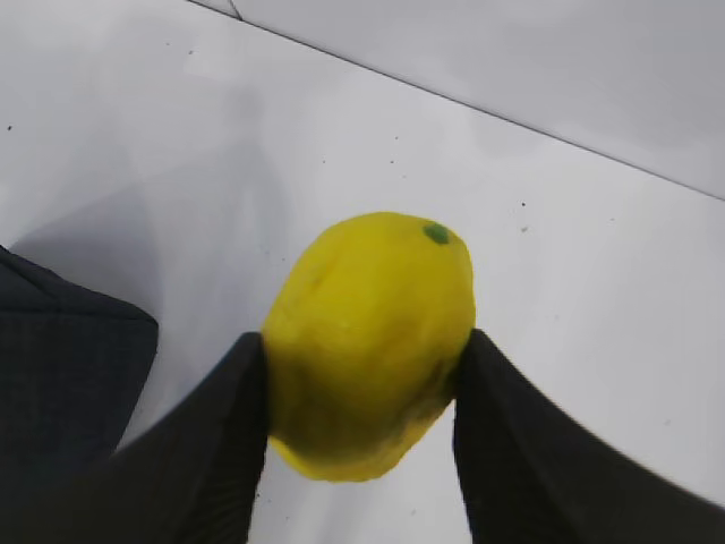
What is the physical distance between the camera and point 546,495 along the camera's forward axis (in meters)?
0.064

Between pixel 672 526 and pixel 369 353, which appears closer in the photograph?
pixel 672 526

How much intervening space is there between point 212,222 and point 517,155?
0.594 feet

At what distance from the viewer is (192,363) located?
31.7 cm

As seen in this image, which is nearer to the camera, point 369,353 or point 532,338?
point 369,353

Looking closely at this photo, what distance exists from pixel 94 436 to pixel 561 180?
0.922 feet

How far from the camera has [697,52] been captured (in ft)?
0.700

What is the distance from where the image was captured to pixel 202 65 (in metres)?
0.353

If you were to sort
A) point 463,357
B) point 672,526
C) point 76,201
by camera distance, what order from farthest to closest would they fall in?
point 76,201
point 463,357
point 672,526

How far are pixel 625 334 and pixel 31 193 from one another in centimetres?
35.9

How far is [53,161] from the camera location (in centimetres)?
35.6

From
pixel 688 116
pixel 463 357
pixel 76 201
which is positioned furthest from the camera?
pixel 76 201

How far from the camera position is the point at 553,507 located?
62 mm

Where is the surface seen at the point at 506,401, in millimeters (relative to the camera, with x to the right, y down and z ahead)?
(22, 24, 88)

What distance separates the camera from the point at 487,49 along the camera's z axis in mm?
272

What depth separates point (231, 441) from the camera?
0.288 feet

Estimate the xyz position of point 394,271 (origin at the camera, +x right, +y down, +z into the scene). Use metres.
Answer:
(0.006, 0.004, 0.114)

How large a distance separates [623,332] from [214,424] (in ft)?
0.834

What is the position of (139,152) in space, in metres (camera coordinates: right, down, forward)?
(-0.140, -0.062, 0.349)

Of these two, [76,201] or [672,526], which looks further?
[76,201]

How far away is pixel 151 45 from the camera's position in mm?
361

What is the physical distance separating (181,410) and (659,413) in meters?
0.261

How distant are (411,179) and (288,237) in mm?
79
